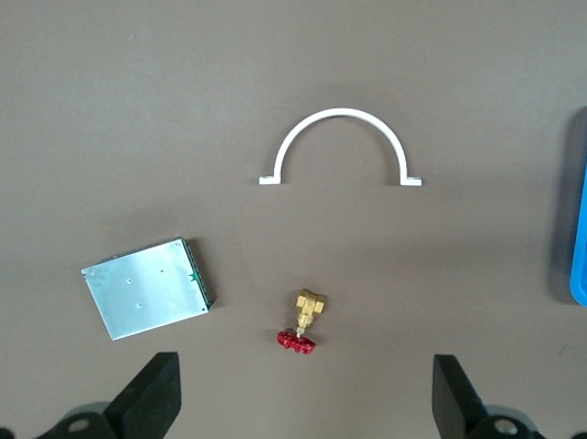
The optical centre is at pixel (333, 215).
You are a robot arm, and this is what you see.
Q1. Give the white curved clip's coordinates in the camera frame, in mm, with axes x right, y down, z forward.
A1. [10, -123, 509]

